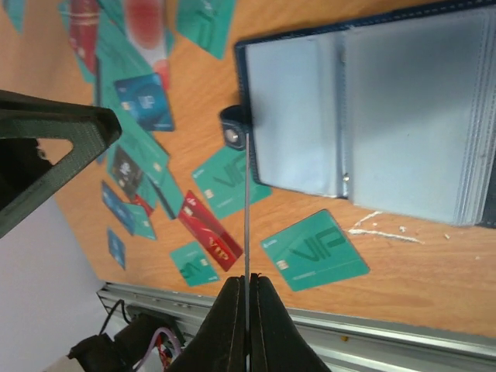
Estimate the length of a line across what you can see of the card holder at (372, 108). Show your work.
Physical size ≈ 9.9 cm
Edge pixels: (365, 18), (365, 207)
Size in pixels = 207 − 18 = 189 px
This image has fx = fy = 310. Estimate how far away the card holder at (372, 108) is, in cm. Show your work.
Distance = focal length × physical size / size in pixels = 310 × 9.9 / 189 = 16.2 cm
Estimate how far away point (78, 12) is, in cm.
31.5
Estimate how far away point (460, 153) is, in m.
0.136
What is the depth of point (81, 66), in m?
0.358
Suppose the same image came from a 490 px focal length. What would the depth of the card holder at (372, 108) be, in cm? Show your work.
Distance = focal length × physical size / size in pixels = 490 × 9.9 / 189 = 25.7 cm
